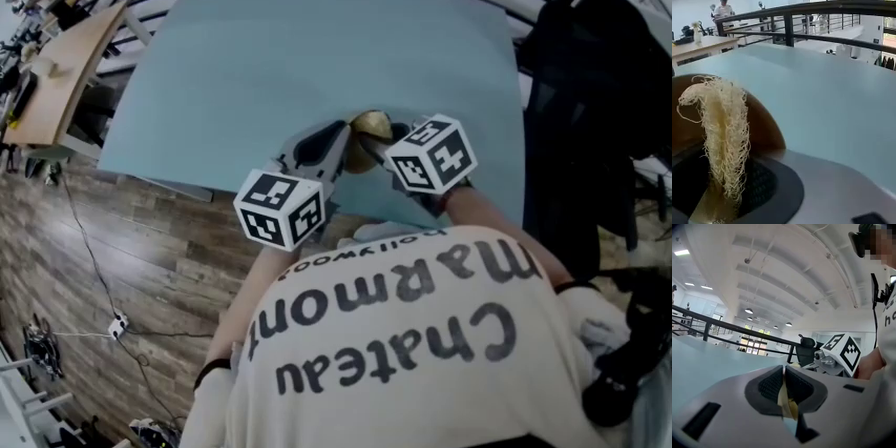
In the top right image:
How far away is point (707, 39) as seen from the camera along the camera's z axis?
143.8 centimetres

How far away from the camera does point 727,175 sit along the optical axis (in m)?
0.093

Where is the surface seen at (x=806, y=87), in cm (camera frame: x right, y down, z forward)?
(7.3, -7.5, 45.6)

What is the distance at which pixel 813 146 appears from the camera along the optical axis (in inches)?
11.23

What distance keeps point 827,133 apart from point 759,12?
1.230 metres

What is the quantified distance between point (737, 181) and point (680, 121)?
6.7 cm

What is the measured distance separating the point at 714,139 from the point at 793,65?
0.573m

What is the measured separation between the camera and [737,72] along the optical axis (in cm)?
56.4

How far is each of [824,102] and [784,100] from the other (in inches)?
4.21

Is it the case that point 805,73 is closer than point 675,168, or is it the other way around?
point 675,168

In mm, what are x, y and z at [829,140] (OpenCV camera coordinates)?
(89, 56, 295)

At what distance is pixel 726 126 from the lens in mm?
86

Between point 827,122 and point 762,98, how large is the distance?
18.6 cm

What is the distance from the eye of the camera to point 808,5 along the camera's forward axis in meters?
0.751

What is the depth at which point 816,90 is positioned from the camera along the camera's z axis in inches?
17.47

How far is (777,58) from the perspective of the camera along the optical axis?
26.61 inches

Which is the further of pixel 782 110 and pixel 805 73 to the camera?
pixel 805 73

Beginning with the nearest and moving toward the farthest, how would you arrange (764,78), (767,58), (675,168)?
(675,168), (764,78), (767,58)

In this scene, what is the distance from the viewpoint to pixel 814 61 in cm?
63.8

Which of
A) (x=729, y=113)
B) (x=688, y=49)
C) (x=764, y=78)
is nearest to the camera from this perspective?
(x=729, y=113)

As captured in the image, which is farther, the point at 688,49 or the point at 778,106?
the point at 688,49

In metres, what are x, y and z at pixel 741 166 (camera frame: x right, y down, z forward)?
(-0.027, 0.040, 0.096)

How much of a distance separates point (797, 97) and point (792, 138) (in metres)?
0.149
